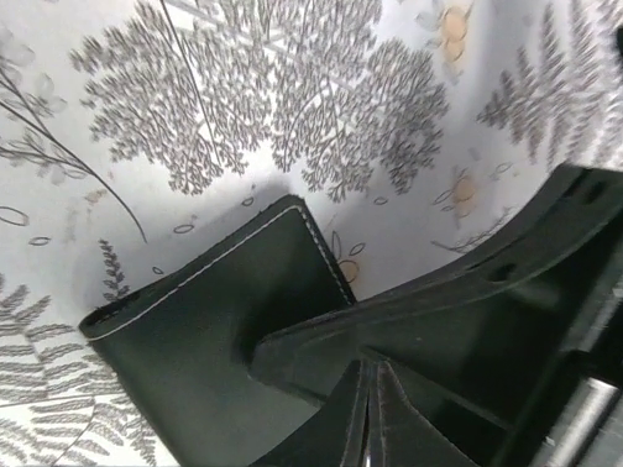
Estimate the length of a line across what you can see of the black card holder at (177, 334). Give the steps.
Real size ≈ 7.6 cm
Edges: (140, 407), (346, 282)
Apparent size = √((346 − 140)² + (407 − 282)²) = 241 px
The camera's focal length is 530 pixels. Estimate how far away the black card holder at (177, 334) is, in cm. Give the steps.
Depth = focal length × real size ÷ apparent size = 530 × 7.6 ÷ 241 = 16.7 cm
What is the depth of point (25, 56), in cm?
12.5
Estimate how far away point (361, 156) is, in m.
0.185
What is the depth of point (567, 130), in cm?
23.9
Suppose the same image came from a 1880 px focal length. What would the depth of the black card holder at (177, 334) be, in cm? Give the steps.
Depth = focal length × real size ÷ apparent size = 1880 × 7.6 ÷ 241 = 59.3 cm
